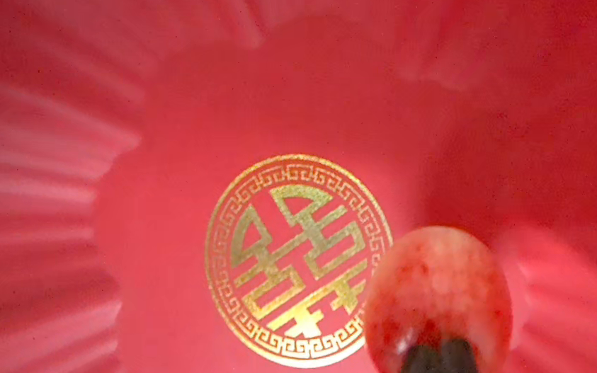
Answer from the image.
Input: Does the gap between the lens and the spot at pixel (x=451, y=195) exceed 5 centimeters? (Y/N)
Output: Y
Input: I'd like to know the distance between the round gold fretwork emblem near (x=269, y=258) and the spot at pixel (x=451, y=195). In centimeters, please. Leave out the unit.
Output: 5.9
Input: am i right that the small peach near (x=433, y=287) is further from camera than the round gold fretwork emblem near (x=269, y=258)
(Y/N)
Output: N
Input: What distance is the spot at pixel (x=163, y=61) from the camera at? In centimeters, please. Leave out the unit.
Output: 15.9
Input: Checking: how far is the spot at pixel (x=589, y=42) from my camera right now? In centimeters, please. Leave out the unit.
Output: 9.0
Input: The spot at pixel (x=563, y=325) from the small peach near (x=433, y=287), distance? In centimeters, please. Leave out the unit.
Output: 4.7
